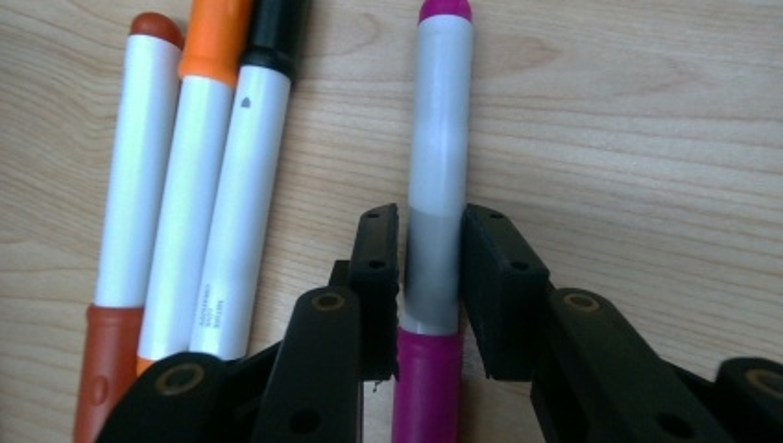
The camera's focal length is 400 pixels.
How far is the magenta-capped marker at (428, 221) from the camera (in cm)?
9.4
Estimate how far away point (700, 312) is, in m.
0.101
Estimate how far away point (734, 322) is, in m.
0.099
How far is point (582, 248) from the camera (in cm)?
10.7
